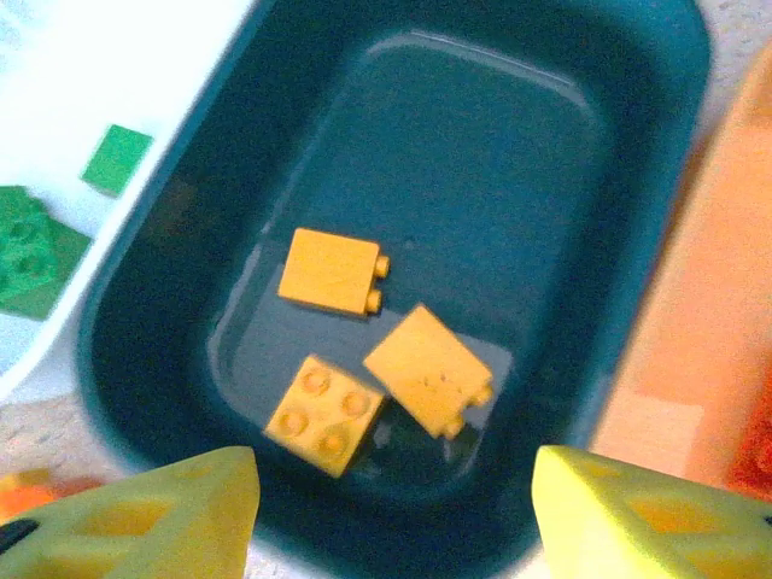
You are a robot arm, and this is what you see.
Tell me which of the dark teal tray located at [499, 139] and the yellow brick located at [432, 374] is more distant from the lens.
the dark teal tray
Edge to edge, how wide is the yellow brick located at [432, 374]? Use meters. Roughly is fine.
0.04m
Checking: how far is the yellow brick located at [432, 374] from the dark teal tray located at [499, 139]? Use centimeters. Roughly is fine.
12cm
